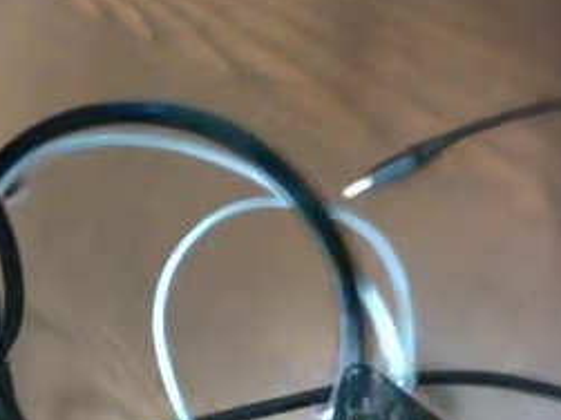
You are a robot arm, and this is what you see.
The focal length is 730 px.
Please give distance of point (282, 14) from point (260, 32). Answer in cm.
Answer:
1.5cm
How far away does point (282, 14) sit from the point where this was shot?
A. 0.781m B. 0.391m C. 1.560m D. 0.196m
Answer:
B.
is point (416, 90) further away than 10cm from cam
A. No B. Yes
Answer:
B.
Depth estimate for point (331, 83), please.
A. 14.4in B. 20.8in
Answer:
A.
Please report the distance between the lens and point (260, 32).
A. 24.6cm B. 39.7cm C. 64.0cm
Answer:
B.
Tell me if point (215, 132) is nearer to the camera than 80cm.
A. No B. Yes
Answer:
B.
